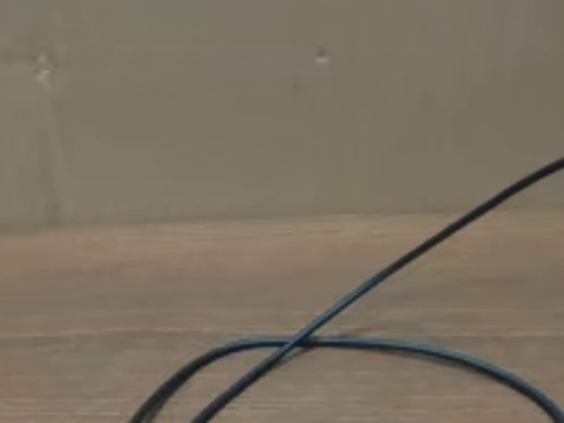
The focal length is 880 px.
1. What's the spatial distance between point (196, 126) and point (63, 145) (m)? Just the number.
0.097
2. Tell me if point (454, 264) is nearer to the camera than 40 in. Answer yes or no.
Yes.
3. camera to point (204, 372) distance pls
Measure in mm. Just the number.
457
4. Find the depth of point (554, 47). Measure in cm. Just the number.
59.8
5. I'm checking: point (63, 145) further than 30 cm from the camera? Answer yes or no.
Yes.
